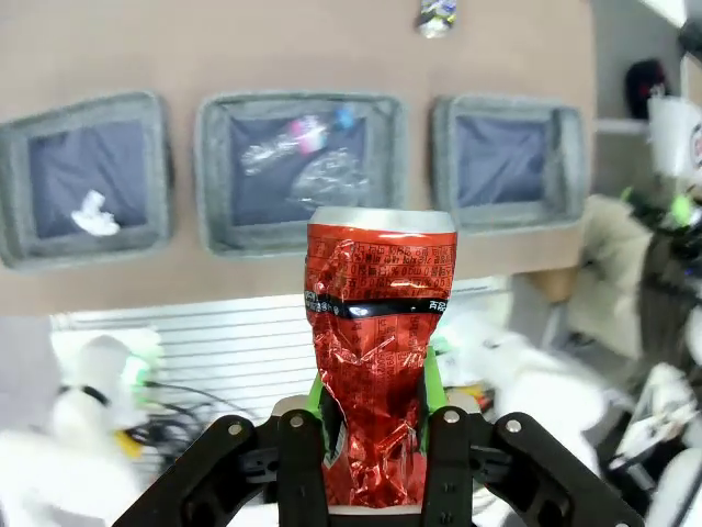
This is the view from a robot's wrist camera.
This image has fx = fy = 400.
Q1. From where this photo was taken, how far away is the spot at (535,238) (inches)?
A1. ~29.7 inches.

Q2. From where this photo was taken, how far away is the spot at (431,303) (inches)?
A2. ~4.8 inches.

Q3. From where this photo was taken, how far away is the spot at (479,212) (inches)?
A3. ~26.9 inches.

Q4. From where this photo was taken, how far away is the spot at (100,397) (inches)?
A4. ~21.8 inches.

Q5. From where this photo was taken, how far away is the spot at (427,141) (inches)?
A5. ~24.7 inches.

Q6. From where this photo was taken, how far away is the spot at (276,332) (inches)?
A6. ~31.5 inches.

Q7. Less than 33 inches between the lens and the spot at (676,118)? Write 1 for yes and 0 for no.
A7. 0

